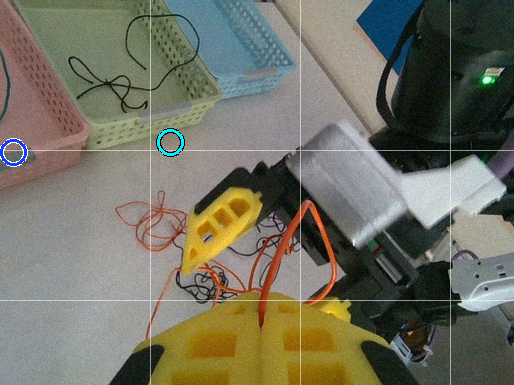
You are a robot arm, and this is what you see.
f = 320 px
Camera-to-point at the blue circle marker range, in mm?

About 315 millimeters.

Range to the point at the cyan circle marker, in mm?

About 504 millimeters.

